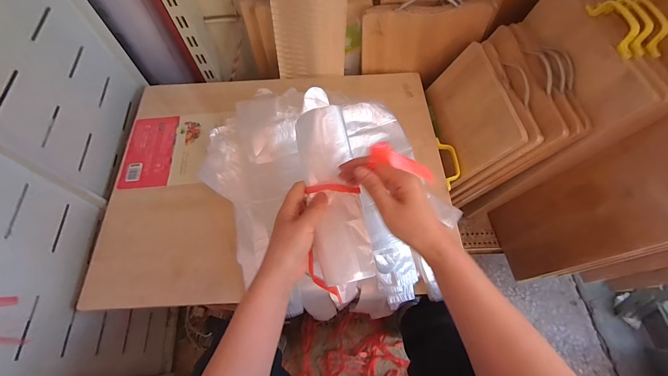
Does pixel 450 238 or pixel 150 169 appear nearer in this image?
pixel 450 238

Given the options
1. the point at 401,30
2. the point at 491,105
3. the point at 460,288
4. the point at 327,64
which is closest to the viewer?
the point at 460,288

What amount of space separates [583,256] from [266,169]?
68.2 centimetres

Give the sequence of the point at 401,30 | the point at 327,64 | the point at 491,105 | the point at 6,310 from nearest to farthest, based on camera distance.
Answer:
the point at 6,310
the point at 491,105
the point at 401,30
the point at 327,64

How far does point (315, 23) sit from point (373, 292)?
1.805ft

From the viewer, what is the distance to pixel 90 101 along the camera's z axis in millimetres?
622

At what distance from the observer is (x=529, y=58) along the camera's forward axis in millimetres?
560

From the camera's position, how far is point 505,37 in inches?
23.77

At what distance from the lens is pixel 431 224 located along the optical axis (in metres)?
0.331

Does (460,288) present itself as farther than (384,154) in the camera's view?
Yes

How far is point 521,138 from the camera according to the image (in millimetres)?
522

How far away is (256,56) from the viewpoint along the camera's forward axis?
2.487 ft

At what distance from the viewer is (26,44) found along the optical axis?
0.489m

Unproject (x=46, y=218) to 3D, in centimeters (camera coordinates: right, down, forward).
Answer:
(-47.6, 5.0, 50.1)

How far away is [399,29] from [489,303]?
21.99 inches

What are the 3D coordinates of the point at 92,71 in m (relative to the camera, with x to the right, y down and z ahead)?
(-0.505, -0.244, 0.635)

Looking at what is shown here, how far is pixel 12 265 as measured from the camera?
44.4 centimetres

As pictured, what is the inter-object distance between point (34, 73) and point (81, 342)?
0.474 m

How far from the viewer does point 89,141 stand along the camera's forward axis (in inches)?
23.85

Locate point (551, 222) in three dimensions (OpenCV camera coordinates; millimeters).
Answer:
(470, 74, 656)

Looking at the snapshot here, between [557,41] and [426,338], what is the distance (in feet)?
1.882

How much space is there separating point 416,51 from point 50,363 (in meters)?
0.904

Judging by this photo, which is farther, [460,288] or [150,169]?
[150,169]
